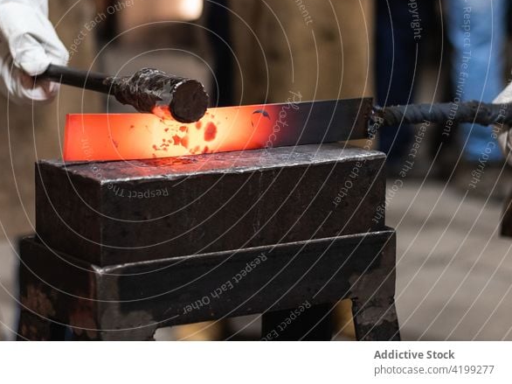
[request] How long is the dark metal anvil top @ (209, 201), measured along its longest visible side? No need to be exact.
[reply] Approximately 0.4 m.
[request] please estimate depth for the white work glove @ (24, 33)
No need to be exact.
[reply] Approximately 2.2 m.
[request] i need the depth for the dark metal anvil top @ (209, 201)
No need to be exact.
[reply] Approximately 1.8 m.
